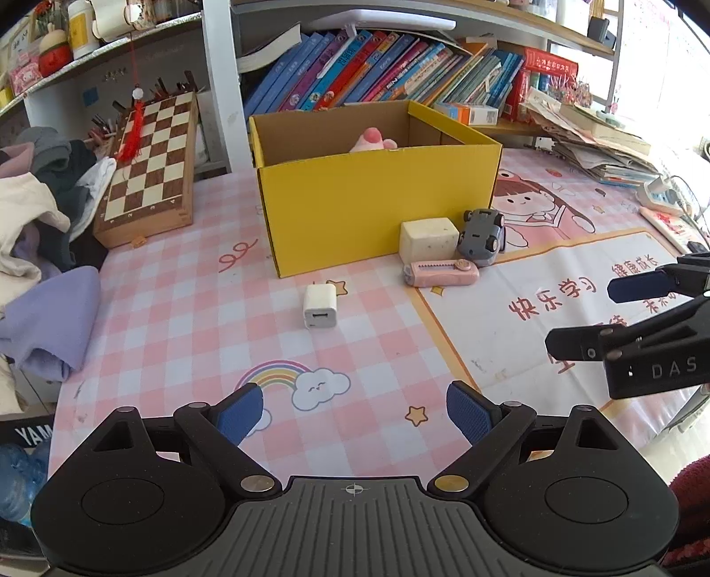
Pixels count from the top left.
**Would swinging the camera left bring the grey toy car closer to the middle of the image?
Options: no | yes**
no

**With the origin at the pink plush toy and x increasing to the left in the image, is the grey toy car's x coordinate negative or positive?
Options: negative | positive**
negative

